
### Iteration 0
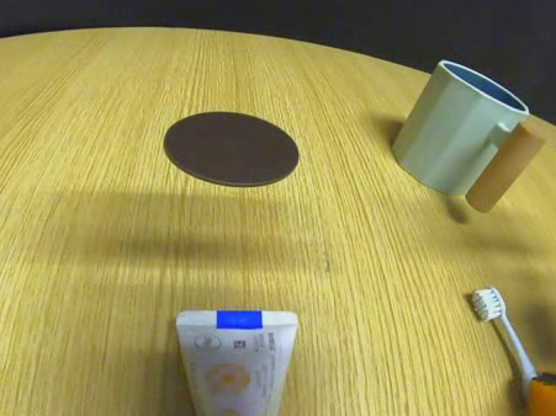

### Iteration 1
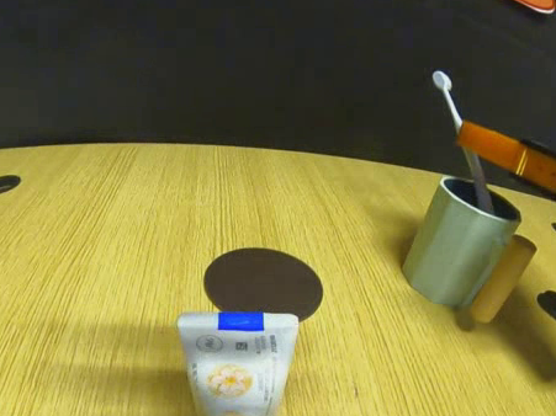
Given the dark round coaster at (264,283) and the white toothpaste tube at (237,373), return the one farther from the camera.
dark round coaster
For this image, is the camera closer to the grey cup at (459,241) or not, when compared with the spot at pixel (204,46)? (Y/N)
Y
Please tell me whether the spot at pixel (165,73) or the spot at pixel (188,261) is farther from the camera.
spot at pixel (165,73)
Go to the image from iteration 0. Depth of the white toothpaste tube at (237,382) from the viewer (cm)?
12.8
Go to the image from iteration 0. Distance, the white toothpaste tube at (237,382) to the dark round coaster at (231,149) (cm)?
19.6
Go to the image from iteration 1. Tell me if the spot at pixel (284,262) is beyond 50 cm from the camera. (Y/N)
N
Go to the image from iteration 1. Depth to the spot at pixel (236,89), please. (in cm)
62.4
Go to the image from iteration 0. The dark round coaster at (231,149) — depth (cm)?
28.2
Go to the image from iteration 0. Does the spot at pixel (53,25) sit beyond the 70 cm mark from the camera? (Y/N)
N
